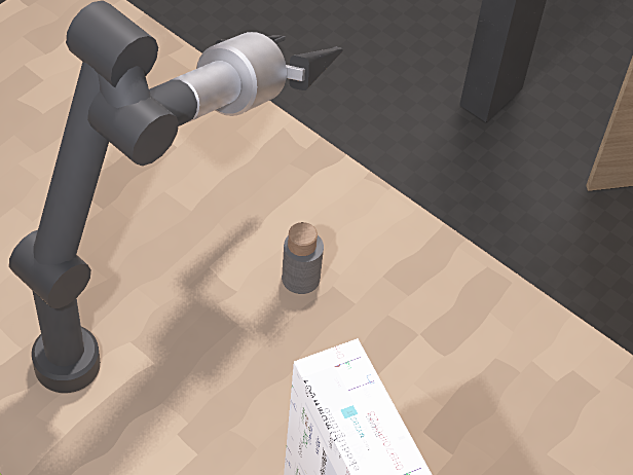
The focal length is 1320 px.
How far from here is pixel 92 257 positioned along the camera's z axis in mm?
1553

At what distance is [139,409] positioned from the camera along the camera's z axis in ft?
4.718

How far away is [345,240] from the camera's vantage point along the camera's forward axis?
158.9 centimetres

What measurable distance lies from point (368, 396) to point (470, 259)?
0.536 meters

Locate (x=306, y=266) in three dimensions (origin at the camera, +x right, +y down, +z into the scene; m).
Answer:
(-0.011, 0.033, 1.495)

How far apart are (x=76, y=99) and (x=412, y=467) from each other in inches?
17.47

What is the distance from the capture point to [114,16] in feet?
3.766

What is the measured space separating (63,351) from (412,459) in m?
0.496

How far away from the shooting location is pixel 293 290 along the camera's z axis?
1.537 metres

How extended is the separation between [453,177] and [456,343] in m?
1.215

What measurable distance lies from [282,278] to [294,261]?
0.199 ft

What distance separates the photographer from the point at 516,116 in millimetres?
2804

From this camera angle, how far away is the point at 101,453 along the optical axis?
4.607 ft

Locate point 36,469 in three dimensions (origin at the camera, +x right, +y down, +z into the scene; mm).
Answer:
(-294, 244, 1389)

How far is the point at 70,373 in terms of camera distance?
55.88 inches

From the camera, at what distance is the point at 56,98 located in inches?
66.74

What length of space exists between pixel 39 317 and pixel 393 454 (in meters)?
0.475

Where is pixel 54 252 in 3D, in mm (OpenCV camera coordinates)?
(-252, 14, 1273)
